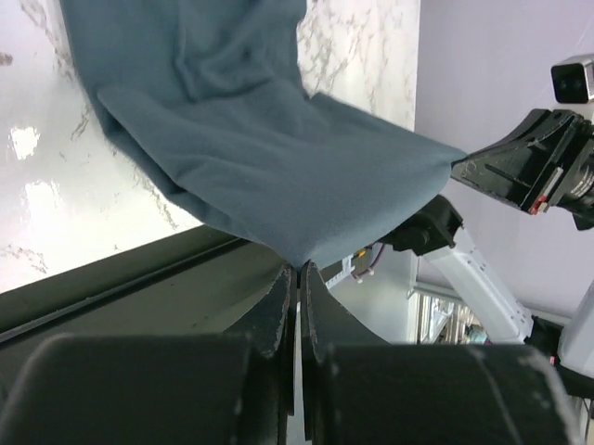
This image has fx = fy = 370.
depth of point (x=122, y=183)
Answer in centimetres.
28.2 cm
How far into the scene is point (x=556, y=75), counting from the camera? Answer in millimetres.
367 mm
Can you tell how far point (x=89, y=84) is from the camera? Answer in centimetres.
24.9 cm
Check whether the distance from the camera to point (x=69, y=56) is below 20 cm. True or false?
False
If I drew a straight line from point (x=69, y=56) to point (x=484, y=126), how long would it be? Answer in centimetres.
72.7 cm
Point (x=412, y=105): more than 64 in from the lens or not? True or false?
False
